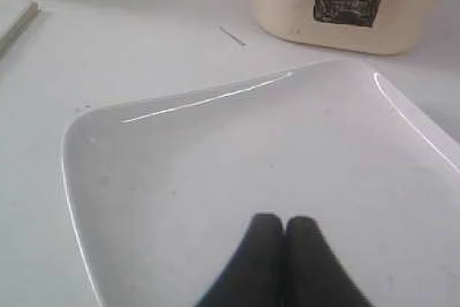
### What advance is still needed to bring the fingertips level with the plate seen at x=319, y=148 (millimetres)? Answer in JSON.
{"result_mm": 244}

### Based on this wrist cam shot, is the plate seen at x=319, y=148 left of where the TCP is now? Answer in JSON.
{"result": false}

